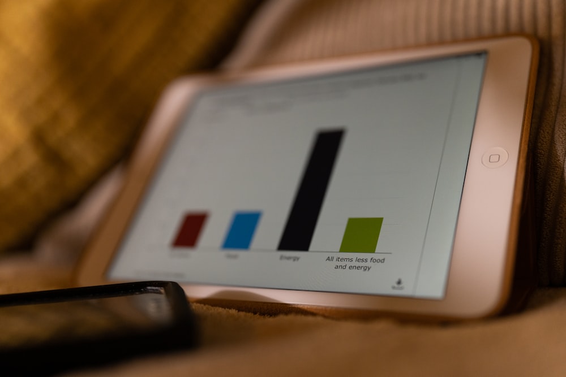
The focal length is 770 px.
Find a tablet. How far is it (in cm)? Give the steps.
Position in the image: (334, 185)
Endpoints: (103, 222), (524, 155)
Size in pixels = sqrt((524 - 103)^2 + (222 - 155)^2) = 426 px
True size: about 18.5 cm
Depth = focal length * true size / size in pixels = 770 * 18.5 / 426 = 33.4 cm
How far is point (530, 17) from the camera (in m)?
0.343
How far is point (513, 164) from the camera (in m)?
0.301
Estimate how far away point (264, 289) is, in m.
0.311
